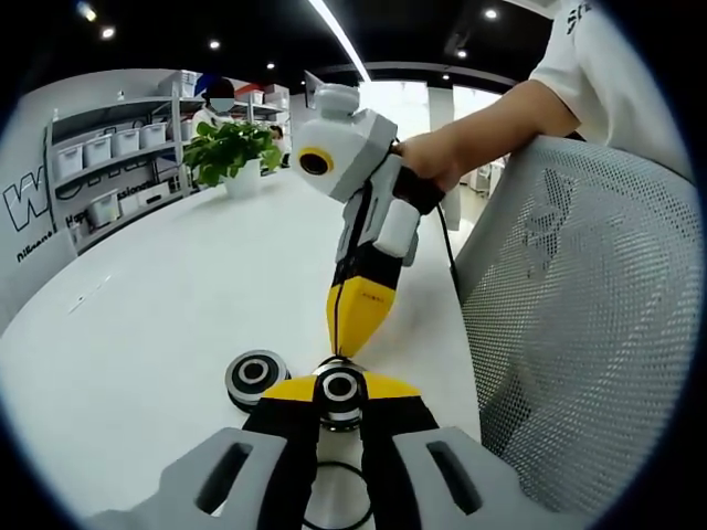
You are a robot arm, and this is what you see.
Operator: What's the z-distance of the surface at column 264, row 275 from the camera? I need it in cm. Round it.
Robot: Seen from the camera, the surface at column 264, row 275 lies at a depth of 27 cm.
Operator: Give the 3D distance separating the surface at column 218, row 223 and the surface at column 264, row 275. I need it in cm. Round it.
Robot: The distance of the surface at column 218, row 223 from the surface at column 264, row 275 is about 32 cm.
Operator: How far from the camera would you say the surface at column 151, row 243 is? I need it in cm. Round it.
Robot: Looking through the camera, the surface at column 151, row 243 is about 42 cm away.
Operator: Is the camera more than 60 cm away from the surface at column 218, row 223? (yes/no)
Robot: No
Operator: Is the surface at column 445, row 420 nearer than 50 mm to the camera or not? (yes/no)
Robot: No
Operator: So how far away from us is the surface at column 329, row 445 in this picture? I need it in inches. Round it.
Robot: The range from the camera to the surface at column 329, row 445 is 4 in.
